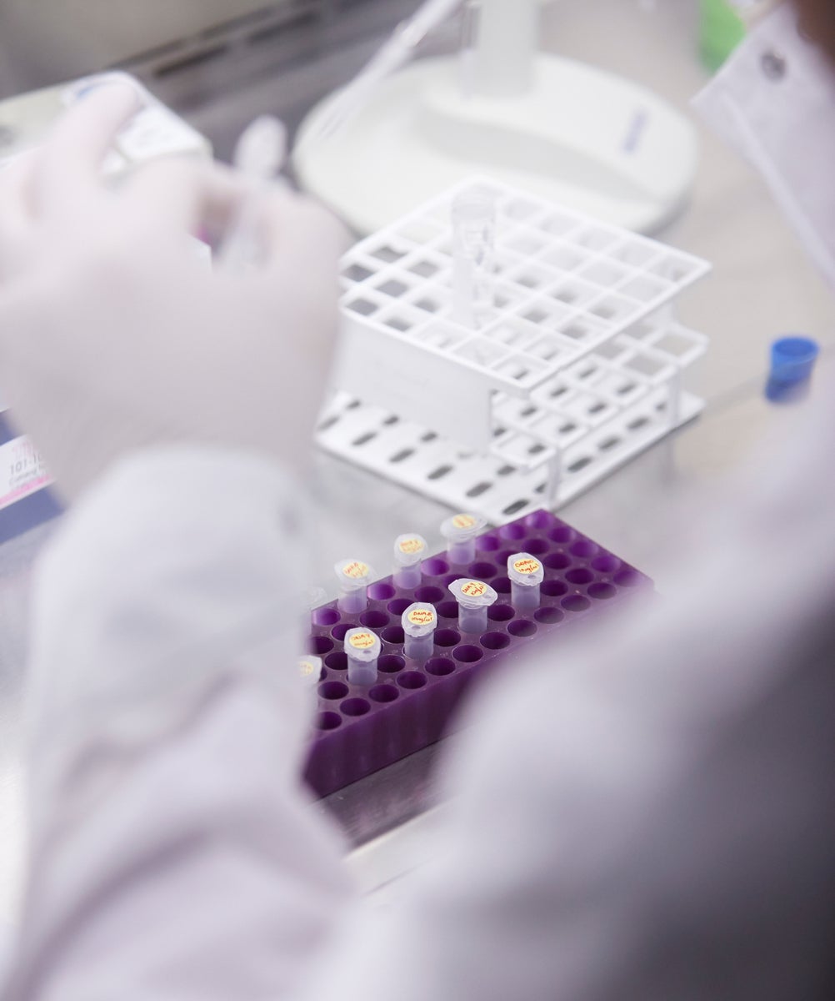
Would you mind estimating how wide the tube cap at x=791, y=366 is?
Best guess: 1.7 centimeters.
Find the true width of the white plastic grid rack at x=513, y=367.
I'd estimate 12.4 centimeters.
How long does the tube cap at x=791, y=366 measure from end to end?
It's 2.6 centimeters long.
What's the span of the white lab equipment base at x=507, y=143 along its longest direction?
Looks like 17.6 centimeters.
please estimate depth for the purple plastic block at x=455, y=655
Looks like 68.7 centimeters.
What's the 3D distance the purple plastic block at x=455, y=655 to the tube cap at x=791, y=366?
They're about 20.9 centimeters apart.
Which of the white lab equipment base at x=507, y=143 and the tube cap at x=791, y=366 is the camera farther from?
That's the white lab equipment base.
